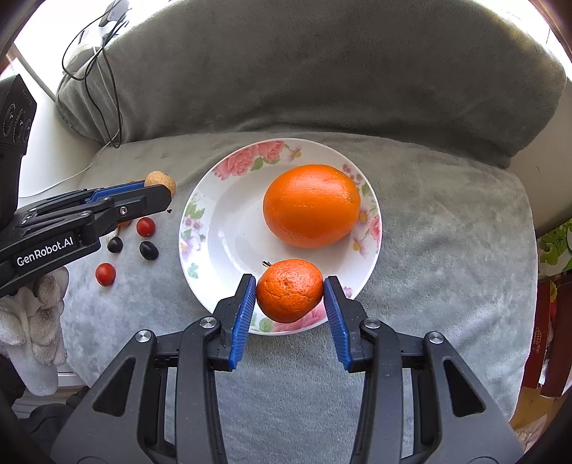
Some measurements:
From the viewpoint of this photo, the surface at <440, 223> is 17.9cm away.
The 3D distance between the surface at <339, 183> and the surface at <440, 223> comes to 12.2cm.
Judging by eye, the surface at <469, 282> is 15.3cm from the camera.
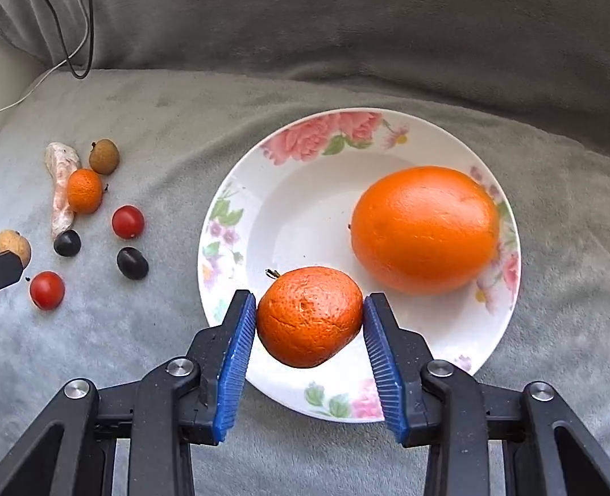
From the viewpoint of this photo, the surface at <556, 226> is 19.0cm away.
The 3D distance between the surface at <329, 494> and the surface at <179, 389> comes to 15.3cm.
Judging by eye, the surface at <99, 347> is 22.1cm from the camera.
